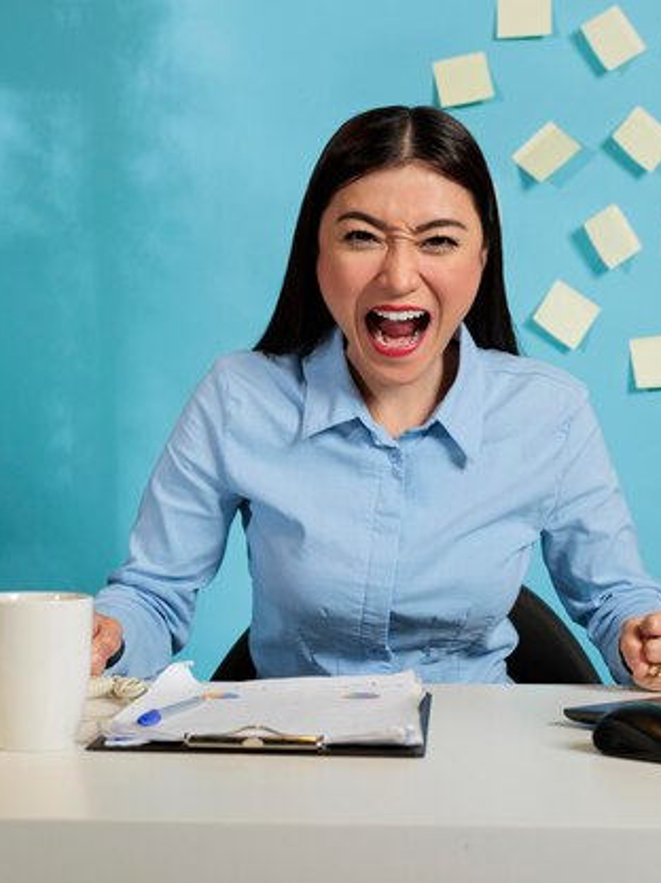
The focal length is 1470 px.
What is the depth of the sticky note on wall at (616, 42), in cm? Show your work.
Edge pixels: (596, 15), (627, 63)
True size ≈ 9.2 cm
Size in the image = sqrt((627 - 596)^2 + (63 - 15)^2) = 57 px
Distance from the camera = focal length * true size / size in the image = 1470 * 9.2 / 57 = 237.3 cm
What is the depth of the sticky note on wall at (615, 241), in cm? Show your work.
Edge pixels: (596, 213), (626, 262)
True size ≈ 9.3 cm
Size in the image = sqrt((626 - 596)^2 + (262 - 213)^2) = 57 px
Distance from the camera = focal length * true size / size in the image = 1470 * 9.3 / 57 = 239.8 cm
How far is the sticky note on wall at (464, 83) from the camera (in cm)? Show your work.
Edge pixels: (434, 86), (491, 75)
True size ≈ 9.4 cm
Size in the image = sqrt((491 - 434)^2 + (86 - 75)^2) = 58 px
Distance from the camera = focal length * true size / size in the image = 1470 * 9.4 / 58 = 238.2 cm
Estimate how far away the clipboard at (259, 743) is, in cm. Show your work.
Edge pixels: (88, 749), (431, 703)
True size ≈ 22.1 cm
Size in the image = sqrt((431 - 88)^2 + (749 - 703)^2) = 346 px
Distance from the camera = focal length * true size / size in the image = 1470 * 22.1 / 346 = 93.9 cm
